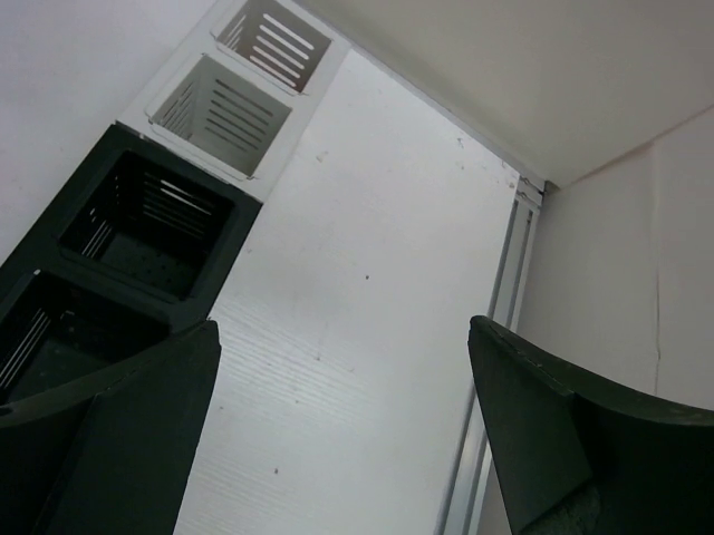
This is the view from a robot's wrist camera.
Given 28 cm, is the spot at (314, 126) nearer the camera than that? No.
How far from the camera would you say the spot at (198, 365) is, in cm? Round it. 13
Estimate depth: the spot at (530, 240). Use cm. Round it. 64
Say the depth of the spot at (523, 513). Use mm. 101
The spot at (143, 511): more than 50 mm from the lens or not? Yes.
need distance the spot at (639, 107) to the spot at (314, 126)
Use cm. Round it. 41
